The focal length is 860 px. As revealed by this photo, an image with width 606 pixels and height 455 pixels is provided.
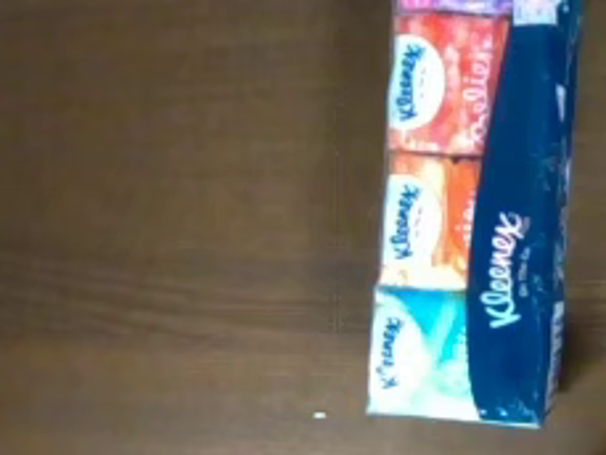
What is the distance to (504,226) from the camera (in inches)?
12.96

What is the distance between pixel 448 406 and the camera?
1.110 ft

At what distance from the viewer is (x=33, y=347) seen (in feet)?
1.622

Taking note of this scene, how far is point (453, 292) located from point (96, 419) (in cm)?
22.8

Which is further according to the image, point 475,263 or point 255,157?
point 255,157

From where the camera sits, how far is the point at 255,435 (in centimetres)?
43.8

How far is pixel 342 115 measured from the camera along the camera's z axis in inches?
16.63

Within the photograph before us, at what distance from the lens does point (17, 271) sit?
1.637 feet

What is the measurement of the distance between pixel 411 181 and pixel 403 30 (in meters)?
0.059

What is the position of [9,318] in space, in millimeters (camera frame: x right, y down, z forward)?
(-150, 50, 500)

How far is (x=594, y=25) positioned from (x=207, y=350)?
244mm

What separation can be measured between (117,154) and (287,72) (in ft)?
0.329

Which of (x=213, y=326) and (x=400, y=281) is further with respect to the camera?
(x=213, y=326)

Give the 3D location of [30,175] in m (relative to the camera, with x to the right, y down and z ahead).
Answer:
(-0.136, -0.025, 0.496)

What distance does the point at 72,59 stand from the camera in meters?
0.487

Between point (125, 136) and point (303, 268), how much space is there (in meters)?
0.116

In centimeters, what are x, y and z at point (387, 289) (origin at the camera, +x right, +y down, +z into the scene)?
(3.4, 2.5, 35.0)

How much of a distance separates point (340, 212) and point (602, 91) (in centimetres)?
13.6

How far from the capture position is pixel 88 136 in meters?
0.482

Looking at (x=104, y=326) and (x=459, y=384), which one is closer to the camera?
(x=459, y=384)

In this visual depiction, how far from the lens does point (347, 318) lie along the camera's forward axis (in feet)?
1.374
